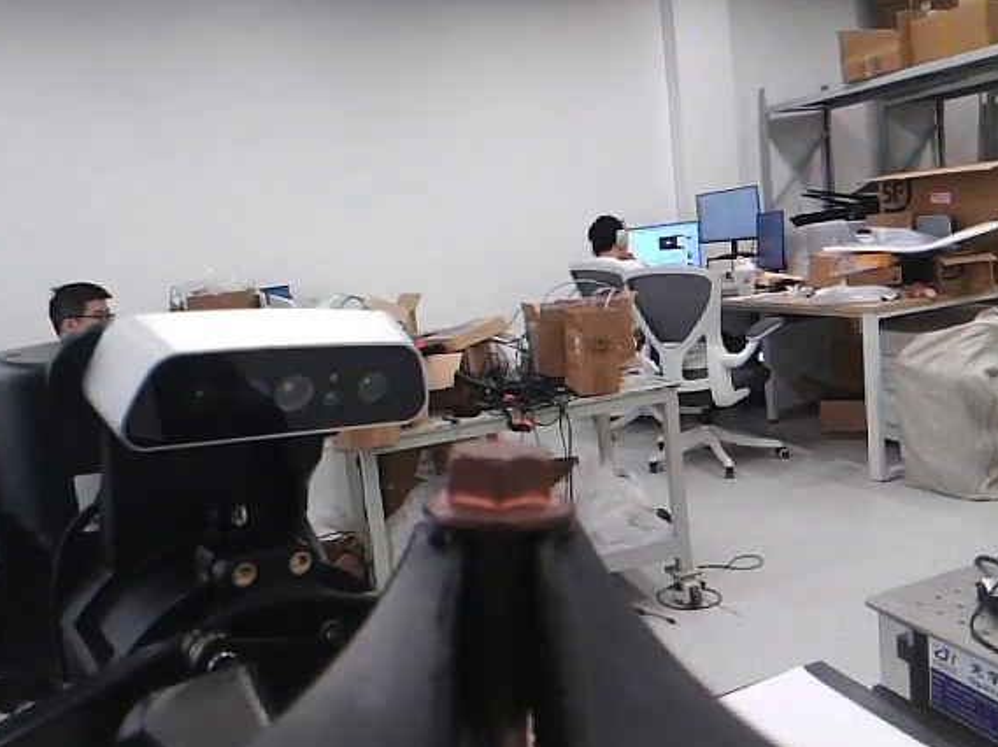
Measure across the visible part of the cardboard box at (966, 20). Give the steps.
True span ≈ 22.6 cm
Edge pixels: (963, 5), (974, 49)
Span in the image = √((974 − 963)² + (49 − 5)²) = 45 px
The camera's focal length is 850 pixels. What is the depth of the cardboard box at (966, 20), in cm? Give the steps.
Depth = focal length × true span / span in the image = 850 × 22.6 / 45 = 426.9 cm
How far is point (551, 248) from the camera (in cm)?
460.6
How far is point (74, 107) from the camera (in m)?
3.69
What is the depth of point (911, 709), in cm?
78.1
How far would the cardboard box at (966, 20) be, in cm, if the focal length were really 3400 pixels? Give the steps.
Depth = focal length × true span / span in the image = 3400 × 22.6 / 45 = 1707.6 cm
